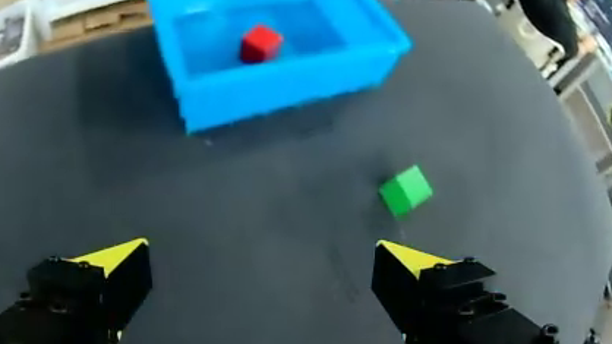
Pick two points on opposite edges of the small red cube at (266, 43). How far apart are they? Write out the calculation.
Actual size ≈ 3.8 cm
Endpoints: (242, 43), (281, 43)
Apparent size = 281 - 242 = 39 px
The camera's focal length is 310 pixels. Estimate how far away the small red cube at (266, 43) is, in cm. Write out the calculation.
Distance = focal length * actual size / apparent size = 310 * 3.8 / 39 = 30.2 cm
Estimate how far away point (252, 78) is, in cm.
21.9
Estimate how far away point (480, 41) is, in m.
0.46
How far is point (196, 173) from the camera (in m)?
0.24
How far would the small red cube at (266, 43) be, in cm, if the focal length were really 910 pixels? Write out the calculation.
Distance = focal length * actual size / apparent size = 910 * 3.8 / 39 = 88.7 cm
